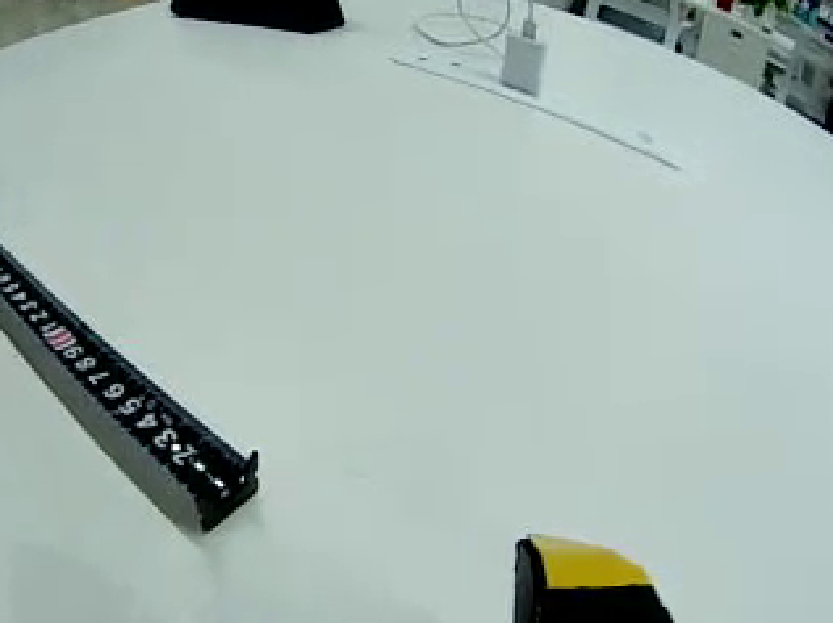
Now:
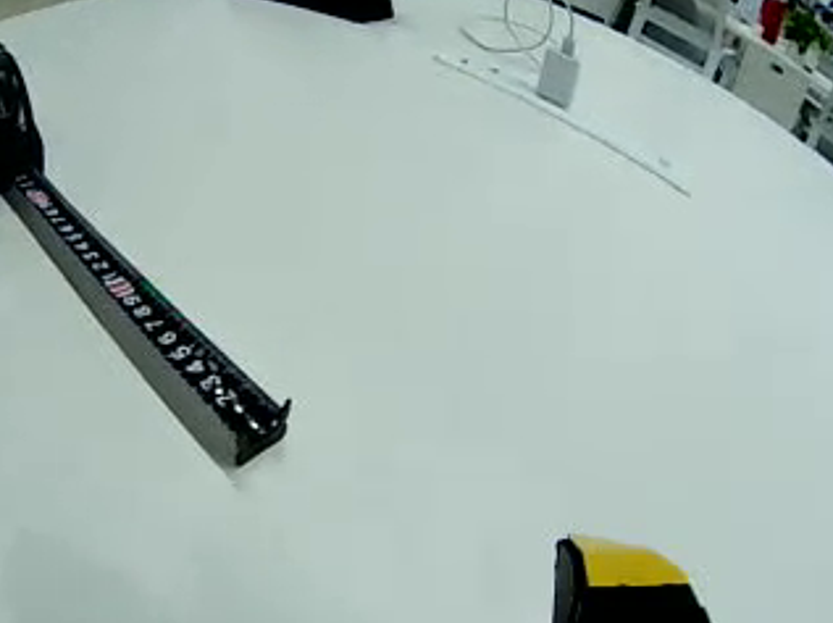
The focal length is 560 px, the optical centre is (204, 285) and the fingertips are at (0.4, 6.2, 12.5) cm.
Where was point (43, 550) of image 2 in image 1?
out of view
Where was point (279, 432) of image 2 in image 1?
[249, 489]
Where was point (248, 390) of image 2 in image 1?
[208, 443]
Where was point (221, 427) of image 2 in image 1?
[180, 489]
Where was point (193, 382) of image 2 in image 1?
[145, 440]
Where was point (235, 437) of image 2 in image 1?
[196, 500]
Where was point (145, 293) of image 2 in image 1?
[88, 342]
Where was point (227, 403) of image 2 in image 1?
[185, 461]
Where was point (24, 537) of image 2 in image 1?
out of view
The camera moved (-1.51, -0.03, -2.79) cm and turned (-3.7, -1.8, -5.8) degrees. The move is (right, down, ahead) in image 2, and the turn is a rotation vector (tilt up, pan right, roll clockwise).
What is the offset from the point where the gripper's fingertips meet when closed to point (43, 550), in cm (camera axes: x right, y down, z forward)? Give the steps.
In image 1: out of view, so can't triangulate
Depth ≈ 17.7 cm
Right of the camera ≈ -5.7 cm
Down from the camera ≈ 9.4 cm
Offset = (right, down, depth) − fingertips = (-5.7, 9.4, 17.7) − (0.4, 6.2, 12.5) = (-6.1, 3.2, 5.2) cm
Between the fingers? no
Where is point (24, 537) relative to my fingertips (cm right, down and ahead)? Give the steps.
In image 1: out of view, so can't triangulate
Depth ≈ 18.0 cm
Right of the camera ≈ -6.5 cm
Down from the camera ≈ 9.1 cm
Offset = (right, down, depth) − fingertips = (-6.5, 9.1, 18.0) − (0.4, 6.2, 12.5) = (-6.9, 2.9, 5.5) cm
Between the fingers? no
